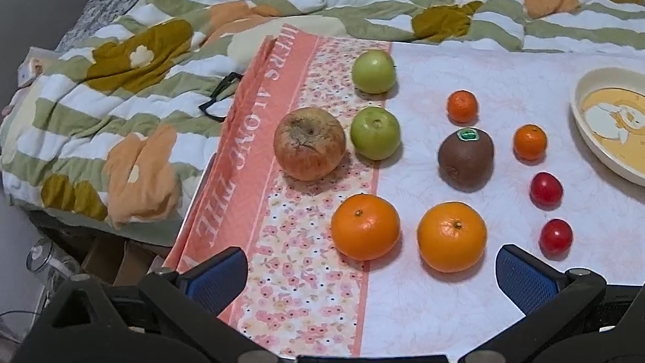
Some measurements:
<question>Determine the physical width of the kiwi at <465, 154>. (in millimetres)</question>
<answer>54 mm</answer>
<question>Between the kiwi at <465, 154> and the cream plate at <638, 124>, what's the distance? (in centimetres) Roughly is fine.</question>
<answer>26 cm</answer>
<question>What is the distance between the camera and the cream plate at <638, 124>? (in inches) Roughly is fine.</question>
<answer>16 in</answer>
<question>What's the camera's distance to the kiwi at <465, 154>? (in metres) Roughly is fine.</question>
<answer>0.36 m</answer>
